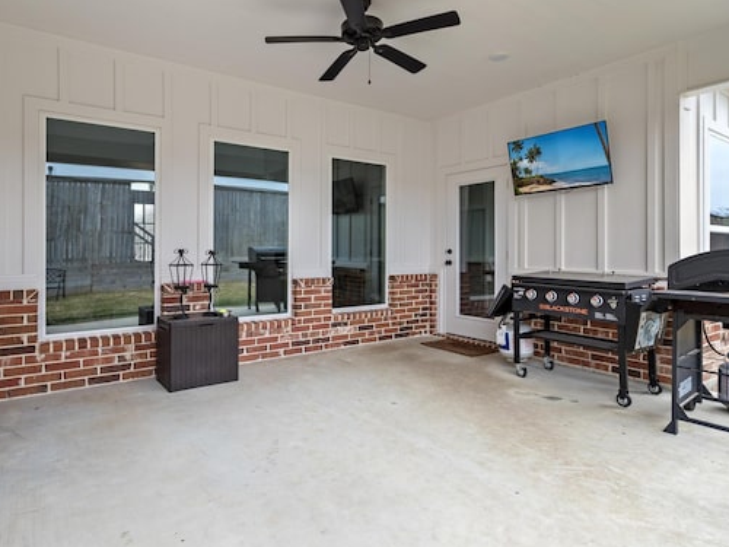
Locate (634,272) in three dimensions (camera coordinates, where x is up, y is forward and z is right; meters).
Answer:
(0.02, 4.46, 2.58)

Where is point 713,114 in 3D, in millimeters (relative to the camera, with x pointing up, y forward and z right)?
(1529, 4456, 3339)

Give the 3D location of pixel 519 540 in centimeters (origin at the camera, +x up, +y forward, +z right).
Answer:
(-114, 203, 66)

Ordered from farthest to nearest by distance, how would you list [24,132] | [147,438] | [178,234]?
1. [178,234]
2. [24,132]
3. [147,438]

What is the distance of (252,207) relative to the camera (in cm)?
503

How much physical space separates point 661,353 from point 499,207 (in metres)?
2.34

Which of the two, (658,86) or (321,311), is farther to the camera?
(321,311)

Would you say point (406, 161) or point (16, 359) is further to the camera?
point (406, 161)

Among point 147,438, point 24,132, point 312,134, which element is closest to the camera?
point 147,438

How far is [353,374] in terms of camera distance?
15.1 feet

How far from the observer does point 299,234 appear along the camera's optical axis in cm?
539

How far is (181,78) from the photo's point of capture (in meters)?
4.47

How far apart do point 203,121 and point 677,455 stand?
479cm

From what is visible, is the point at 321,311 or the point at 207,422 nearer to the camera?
the point at 207,422

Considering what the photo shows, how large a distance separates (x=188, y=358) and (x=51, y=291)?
1.32 metres

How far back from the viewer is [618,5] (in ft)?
11.3

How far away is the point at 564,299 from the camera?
4223mm

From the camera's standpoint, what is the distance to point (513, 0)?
3.35 metres

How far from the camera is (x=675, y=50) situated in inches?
161

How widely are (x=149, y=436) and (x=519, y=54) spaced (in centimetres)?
446

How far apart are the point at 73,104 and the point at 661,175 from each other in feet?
17.5

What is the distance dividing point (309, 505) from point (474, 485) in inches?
34.4

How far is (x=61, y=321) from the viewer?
3.96 meters
